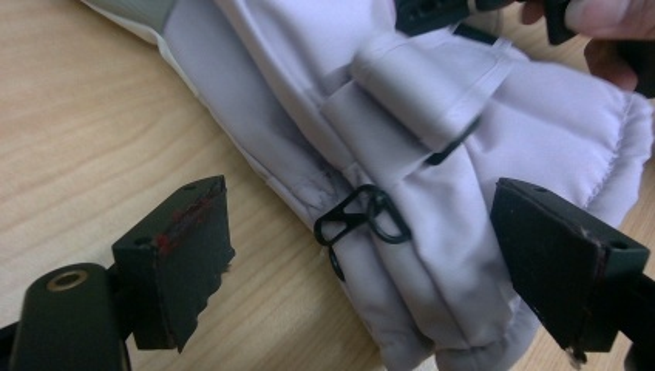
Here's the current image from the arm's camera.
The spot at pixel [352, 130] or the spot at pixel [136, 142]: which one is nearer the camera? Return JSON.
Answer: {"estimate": "spot at pixel [352, 130]"}
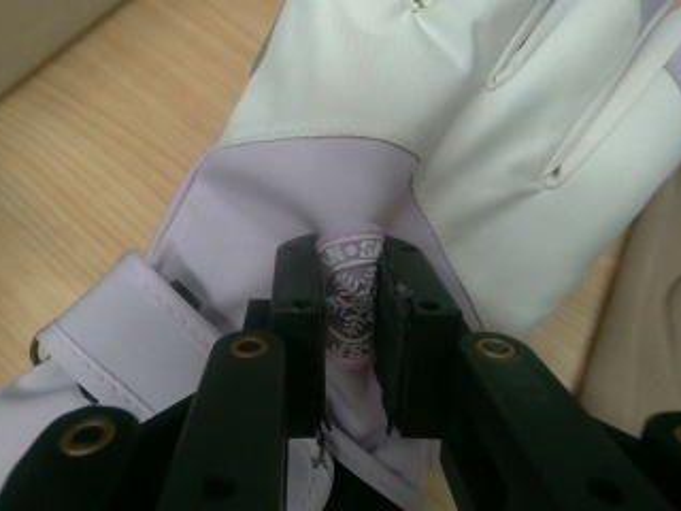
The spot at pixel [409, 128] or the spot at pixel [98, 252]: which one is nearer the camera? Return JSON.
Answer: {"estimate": "spot at pixel [409, 128]"}
